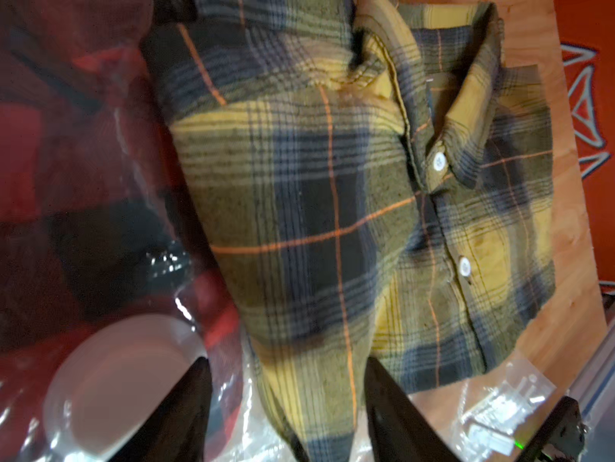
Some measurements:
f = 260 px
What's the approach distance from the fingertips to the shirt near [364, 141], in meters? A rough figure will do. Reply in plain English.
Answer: That'd be 0.06 m.
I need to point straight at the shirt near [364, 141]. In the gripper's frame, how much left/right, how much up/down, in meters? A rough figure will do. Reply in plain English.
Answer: Go 0.04 m right and 0.07 m up.
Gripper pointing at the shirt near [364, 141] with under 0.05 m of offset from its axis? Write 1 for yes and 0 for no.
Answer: 0
